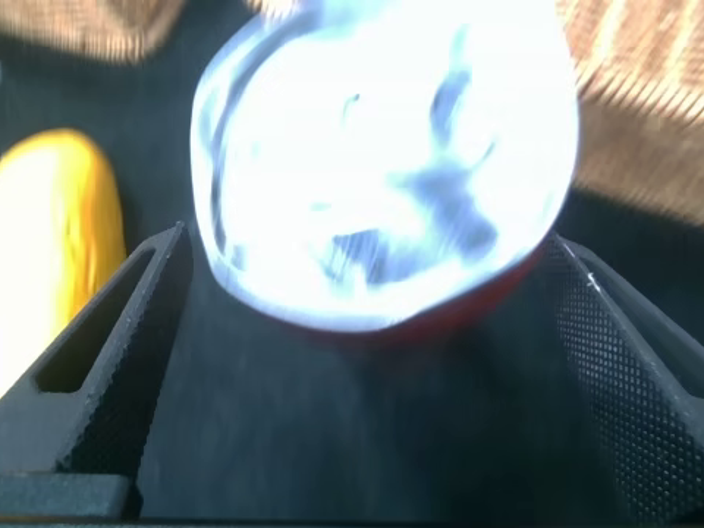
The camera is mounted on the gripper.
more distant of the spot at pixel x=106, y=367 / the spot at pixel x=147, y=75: the spot at pixel x=147, y=75
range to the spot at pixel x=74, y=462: 66 mm
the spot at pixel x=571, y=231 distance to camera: 203 mm
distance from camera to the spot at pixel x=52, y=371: 80 mm
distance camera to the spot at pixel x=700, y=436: 72 mm
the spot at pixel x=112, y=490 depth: 60 mm
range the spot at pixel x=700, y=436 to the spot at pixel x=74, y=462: 92 mm
